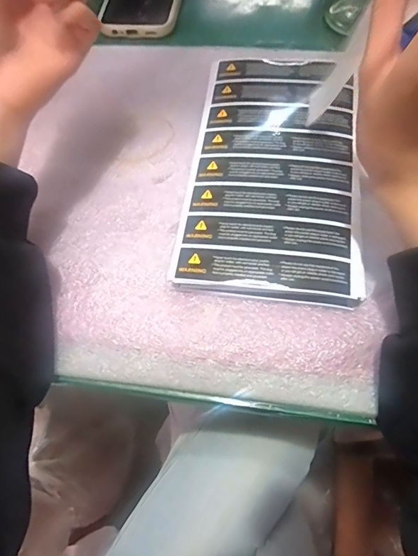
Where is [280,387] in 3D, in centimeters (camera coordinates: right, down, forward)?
(4.8, 7.3, 26.6)

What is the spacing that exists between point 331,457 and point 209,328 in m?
0.805

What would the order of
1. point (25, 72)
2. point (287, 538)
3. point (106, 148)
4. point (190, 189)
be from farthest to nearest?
point (287, 538)
point (106, 148)
point (190, 189)
point (25, 72)

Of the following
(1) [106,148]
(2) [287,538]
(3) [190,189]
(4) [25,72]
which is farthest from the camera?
(2) [287,538]

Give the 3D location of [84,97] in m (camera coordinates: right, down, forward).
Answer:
(-0.115, -0.167, 0.382)

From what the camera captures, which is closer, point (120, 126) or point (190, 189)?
point (190, 189)

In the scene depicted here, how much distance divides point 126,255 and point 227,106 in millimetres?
157

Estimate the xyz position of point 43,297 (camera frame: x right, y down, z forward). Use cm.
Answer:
(-11.7, 1.4, 28.9)

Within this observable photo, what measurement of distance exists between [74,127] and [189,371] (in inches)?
9.77

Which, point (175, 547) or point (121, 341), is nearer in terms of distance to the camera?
point (121, 341)

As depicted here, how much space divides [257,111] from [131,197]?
0.421ft

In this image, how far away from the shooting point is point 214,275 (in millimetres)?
282

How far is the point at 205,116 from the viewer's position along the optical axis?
0.350 meters

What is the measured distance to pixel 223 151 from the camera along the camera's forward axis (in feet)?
1.075

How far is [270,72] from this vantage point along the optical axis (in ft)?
1.173

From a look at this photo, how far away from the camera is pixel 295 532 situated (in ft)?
1.377

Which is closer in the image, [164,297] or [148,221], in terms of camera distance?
[164,297]

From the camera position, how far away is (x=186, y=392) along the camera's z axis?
0.277 metres

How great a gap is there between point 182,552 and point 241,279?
26.7cm

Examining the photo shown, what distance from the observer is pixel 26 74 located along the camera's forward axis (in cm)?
25.7

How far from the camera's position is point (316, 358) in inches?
10.39

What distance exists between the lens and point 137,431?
0.881 metres

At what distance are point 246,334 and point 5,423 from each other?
17.5 centimetres
